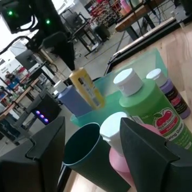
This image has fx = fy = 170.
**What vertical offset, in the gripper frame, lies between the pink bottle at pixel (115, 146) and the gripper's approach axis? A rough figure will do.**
Should be 1 inch down.

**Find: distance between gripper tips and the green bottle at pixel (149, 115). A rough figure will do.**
Looks like 4 inches.

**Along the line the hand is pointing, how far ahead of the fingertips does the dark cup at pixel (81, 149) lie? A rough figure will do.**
That'd be 6 inches.

